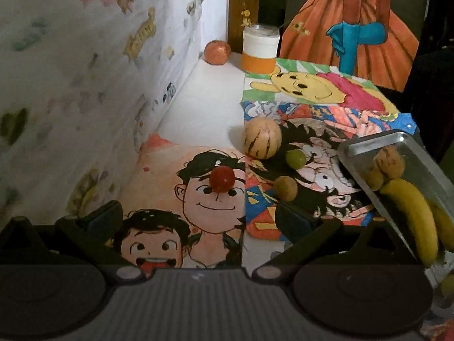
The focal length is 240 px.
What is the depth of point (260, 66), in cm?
50.5
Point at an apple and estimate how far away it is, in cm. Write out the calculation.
Pixel: (217, 52)
Edge pixels: (203, 52), (230, 53)
Size in pixels = sqrt((230 - 203)^2 + (53 - 52)^2) = 27 px
Actual size ≈ 6.4 cm
Depth = focal length * actual size / size in pixels = 240 * 6.4 / 27 = 56.9 cm
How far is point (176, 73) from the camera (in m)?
0.329
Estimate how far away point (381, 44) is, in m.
0.648
